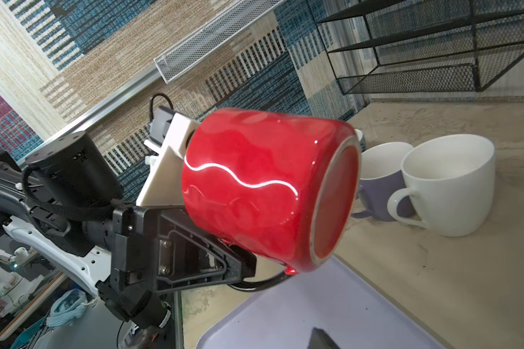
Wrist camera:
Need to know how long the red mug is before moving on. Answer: 10.0 cm
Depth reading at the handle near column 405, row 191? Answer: 28.9 cm
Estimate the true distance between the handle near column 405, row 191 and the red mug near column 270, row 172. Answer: 25.9 cm
